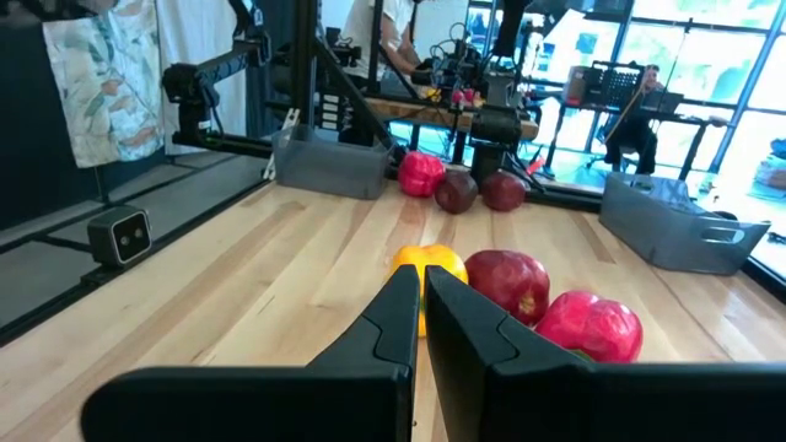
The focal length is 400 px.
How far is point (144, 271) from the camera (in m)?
0.400
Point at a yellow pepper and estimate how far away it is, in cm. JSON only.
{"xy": [432, 255], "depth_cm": 34.8}
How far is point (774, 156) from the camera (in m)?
3.444
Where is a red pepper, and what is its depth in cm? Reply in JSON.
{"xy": [421, 171], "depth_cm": 68.5}
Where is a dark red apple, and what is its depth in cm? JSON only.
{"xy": [457, 189], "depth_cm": 64.3}
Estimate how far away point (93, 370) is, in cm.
28.3
